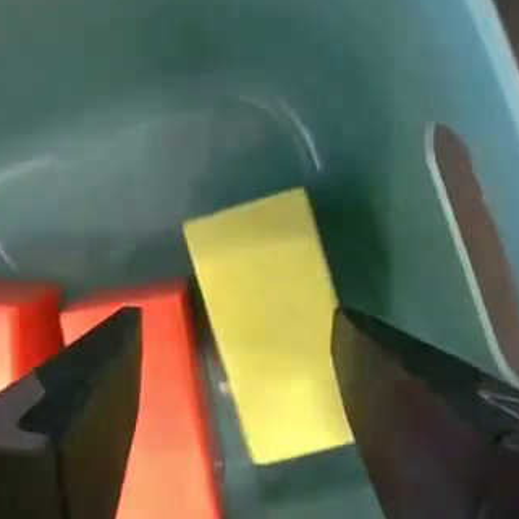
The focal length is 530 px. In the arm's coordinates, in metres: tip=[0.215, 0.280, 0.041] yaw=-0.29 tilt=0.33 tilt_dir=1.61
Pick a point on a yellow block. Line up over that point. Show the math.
Yellow block: at (261, 264)
Spot straight below the gripper: (241, 321)
Offset right in the image ≈ 0.005 m
Offset up in the image ≈ 0.013 m
Image right, in the arm's axes = (cos(yaw), sin(yaw)) = (cos(-0.29), sin(-0.29)) = (0.958, -0.286)
Image up, in the arm's axes = (-sin(yaw), cos(yaw)) = (0.286, 0.958)
Move = offset right × image right + offset up × image up = 0.005 × (0.958, -0.286) + 0.013 × (0.286, 0.958) = (0.009, 0.011) m
Target = tip + move = (0.215, 0.280) + (0.009, 0.011) = (0.224, 0.291) m
Length of the move = √(0.009² + 0.011²) = 0.014 m
Lined up already (within 0.02 m)? 0.014 < 0.02, so yes
